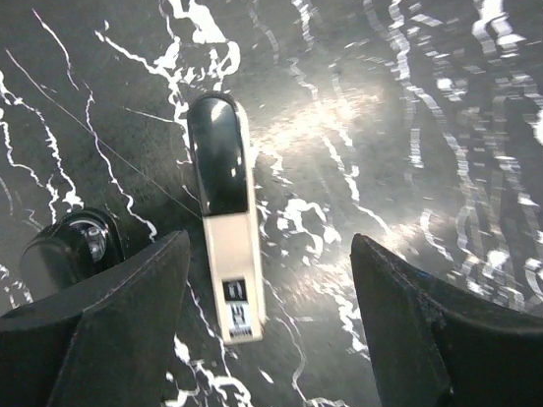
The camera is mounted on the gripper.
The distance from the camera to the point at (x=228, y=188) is 202 mm.
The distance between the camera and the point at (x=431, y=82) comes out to 263 mm.
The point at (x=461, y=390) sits 66 mm from the camera.
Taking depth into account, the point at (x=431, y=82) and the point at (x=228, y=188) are 165 mm apart.
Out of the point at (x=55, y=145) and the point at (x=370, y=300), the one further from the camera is the point at (x=55, y=145).
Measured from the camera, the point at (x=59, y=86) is 241 mm away.
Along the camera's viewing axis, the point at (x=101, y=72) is 243 mm out.
